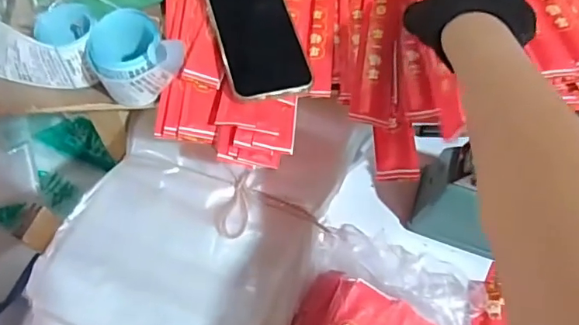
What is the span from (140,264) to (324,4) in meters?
0.320

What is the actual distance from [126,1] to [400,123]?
296mm

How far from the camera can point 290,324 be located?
43.4 centimetres

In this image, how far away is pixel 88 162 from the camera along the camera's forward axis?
72.2 centimetres

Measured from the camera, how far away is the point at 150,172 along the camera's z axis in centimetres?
47.9

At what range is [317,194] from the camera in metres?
0.492

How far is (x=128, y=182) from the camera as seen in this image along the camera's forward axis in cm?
47.1

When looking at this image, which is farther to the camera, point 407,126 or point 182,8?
point 182,8

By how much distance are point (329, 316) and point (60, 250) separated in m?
0.256

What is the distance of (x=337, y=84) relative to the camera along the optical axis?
18.12 inches

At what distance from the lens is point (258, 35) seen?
45.0 cm

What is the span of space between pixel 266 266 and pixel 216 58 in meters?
0.196

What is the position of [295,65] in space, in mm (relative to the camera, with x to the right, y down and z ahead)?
(4, -84, 436)

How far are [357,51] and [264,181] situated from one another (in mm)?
151

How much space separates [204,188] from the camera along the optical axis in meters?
0.476

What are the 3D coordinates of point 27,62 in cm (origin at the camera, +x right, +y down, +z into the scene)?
(-24.1, -9.1, 43.7)

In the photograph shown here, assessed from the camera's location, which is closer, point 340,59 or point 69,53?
point 69,53

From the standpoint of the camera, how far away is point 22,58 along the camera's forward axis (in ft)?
1.439

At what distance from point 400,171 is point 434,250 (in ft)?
0.459

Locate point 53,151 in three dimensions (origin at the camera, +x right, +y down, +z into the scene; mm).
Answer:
(-353, -16, 706)
